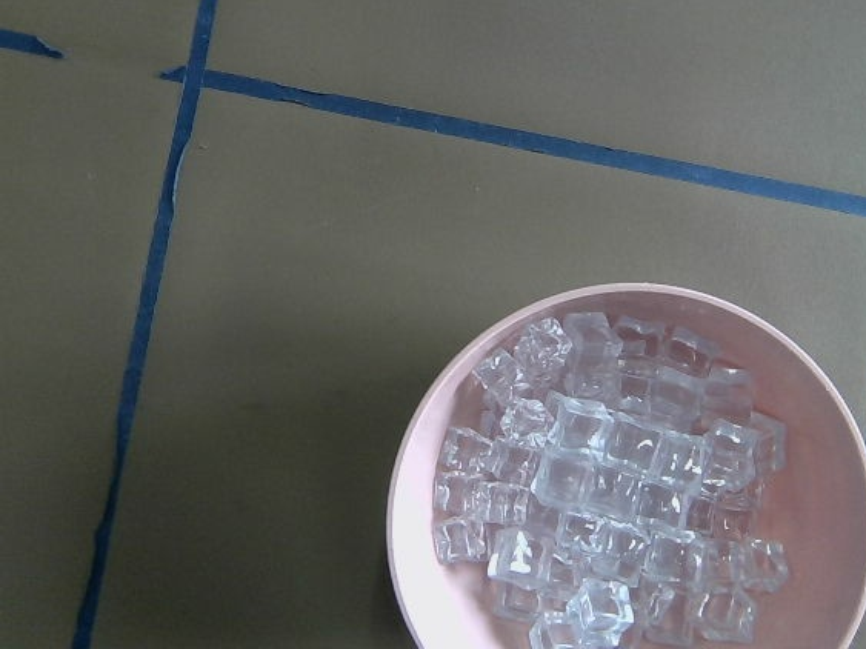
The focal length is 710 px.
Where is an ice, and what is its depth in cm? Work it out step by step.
Location: (459, 542)
Endpoints: (434, 542), (482, 537)
Apparent size = √((482 - 434)² + (542 - 537)²) = 48 px
True size ≈ 2.3 cm
Distance = focal length × true size / apparent size = 710 × 2.3 / 48 = 34.0 cm
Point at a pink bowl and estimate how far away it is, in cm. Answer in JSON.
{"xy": [822, 506], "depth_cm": 32.0}
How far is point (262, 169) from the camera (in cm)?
39.1
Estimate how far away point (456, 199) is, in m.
0.388
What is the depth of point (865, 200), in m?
0.383
